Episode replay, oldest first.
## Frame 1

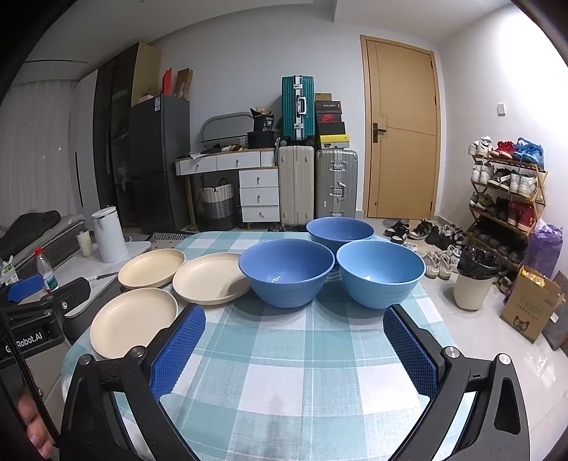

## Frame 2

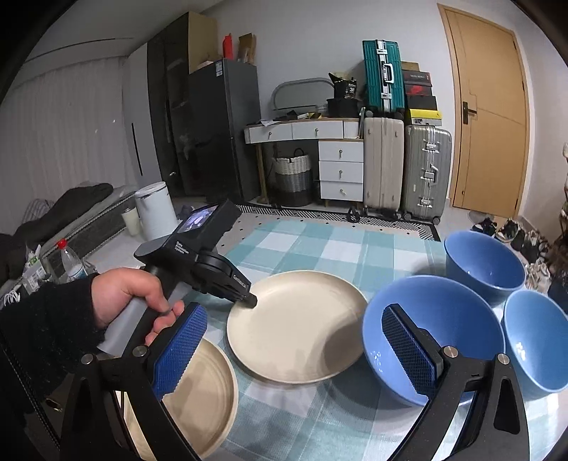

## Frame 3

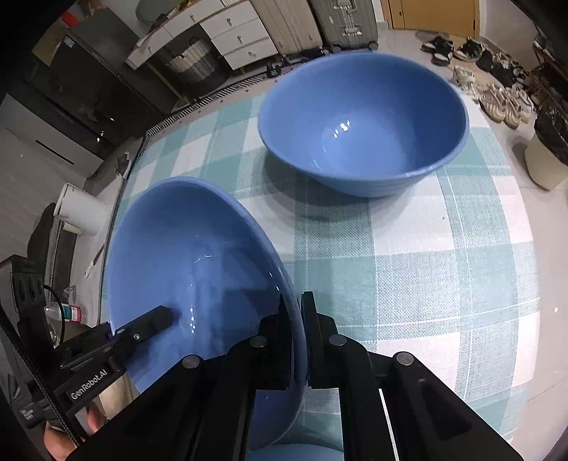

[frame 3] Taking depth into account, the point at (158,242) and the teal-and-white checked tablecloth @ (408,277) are 0.7 feet apart.
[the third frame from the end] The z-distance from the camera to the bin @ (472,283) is 2.7 feet.
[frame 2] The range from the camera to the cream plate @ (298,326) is 0.9 feet.
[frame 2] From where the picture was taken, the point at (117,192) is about 4.0 feet away.
